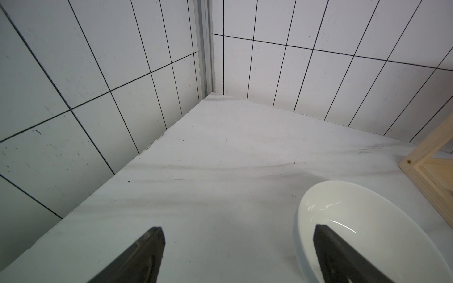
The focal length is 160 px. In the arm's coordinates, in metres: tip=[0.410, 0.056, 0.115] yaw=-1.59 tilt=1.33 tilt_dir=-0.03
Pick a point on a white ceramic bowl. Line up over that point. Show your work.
White ceramic bowl: at (368, 221)
Spot straight below the gripper: (226, 276)
Gap right in the image ≈ 0.147 m
Gap up in the image ≈ 0.037 m
Image right, in the arm's axes = (cos(yaw), sin(yaw)) = (cos(-1.59), sin(-1.59)) = (-0.019, -1.000)
Image up, in the arm's axes = (-sin(yaw), cos(yaw)) = (1.000, -0.019)
Move = gap right · image right + gap up · image up = 0.147 · (-0.019, -1.000) + 0.037 · (1.000, -0.019) = (0.034, -0.148) m
New position = tip + move = (0.410, 0.056) + (0.034, -0.148) = (0.444, -0.092) m
Length of the move = √(0.034² + (-0.148)²) = 0.152 m
Already lined up (within 0.02 m)? 0.152 ≥ 0.02, so no
